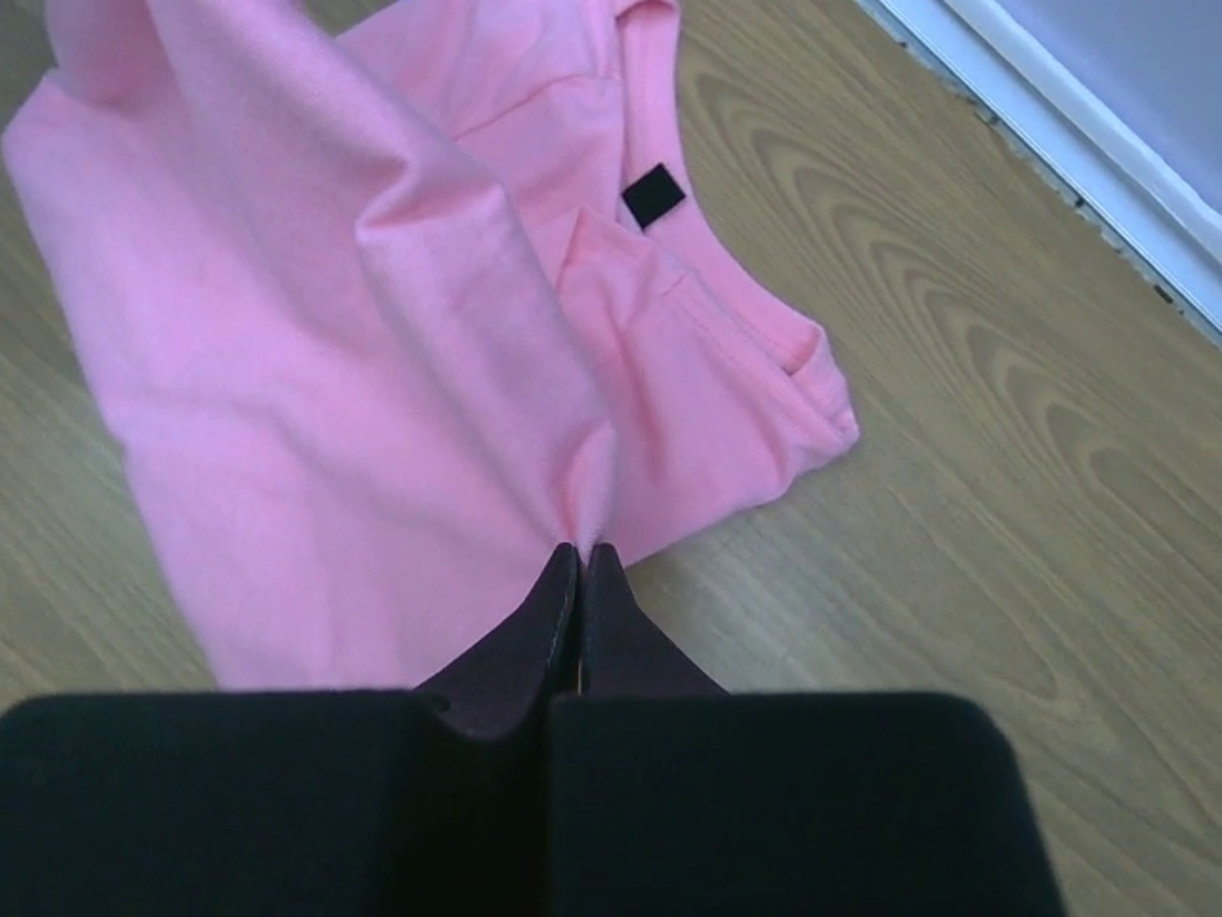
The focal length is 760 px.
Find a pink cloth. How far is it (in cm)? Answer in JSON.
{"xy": [264, 287], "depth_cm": 24.3}
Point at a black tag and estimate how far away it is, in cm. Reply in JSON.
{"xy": [655, 191], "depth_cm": 27.6}
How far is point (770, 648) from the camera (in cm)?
27.7
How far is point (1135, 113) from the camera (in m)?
0.287
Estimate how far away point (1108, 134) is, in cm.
29.1
